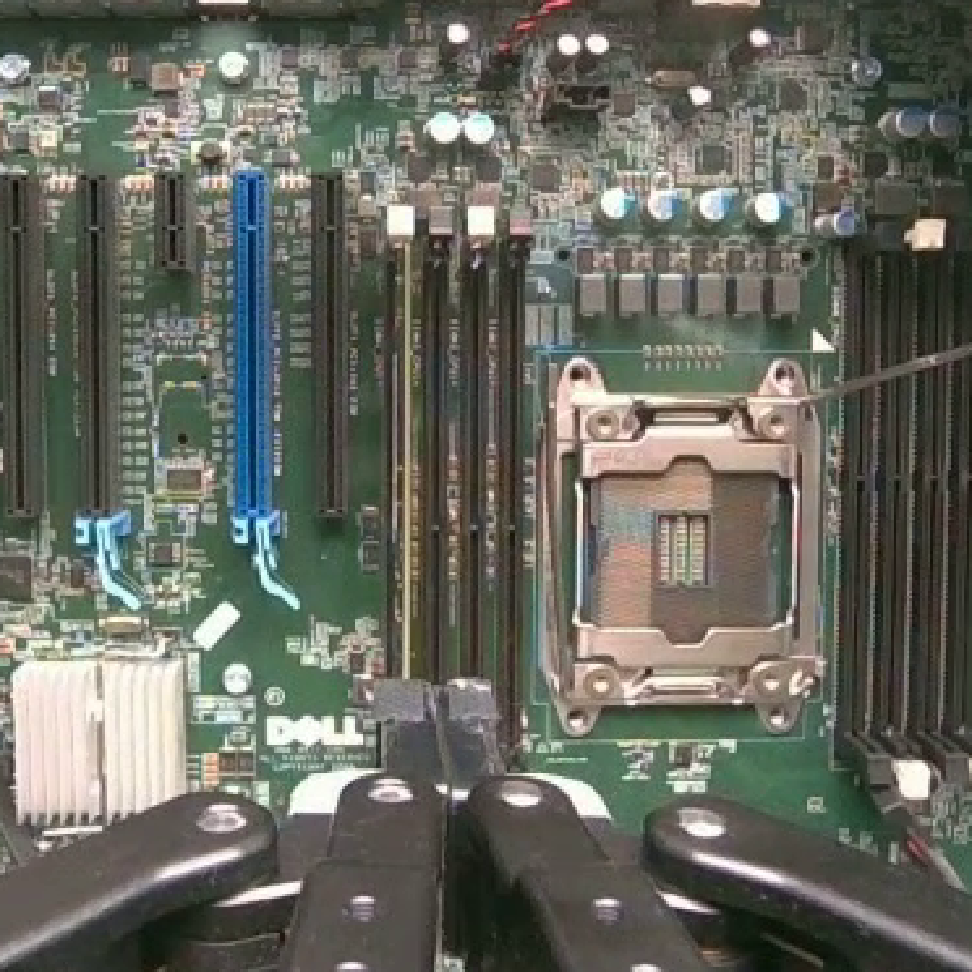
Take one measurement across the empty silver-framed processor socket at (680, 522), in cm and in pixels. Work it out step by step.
Real span ≈ 8.6 cm
Endpoints: (680, 395), (680, 706)
Apparent span = 706 - 395 = 311 px
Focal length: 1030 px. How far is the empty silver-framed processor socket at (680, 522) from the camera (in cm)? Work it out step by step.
Distance = focal length · real span / apparent span = 1030 · 8.6 / 311 = 28.5 cm
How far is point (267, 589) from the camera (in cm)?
28.6
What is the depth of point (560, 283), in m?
0.284
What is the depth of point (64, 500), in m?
0.284
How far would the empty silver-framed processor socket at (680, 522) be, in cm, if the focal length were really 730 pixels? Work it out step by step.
Distance = focal length · real span / apparent span = 730 · 8.6 / 311 = 20.2 cm
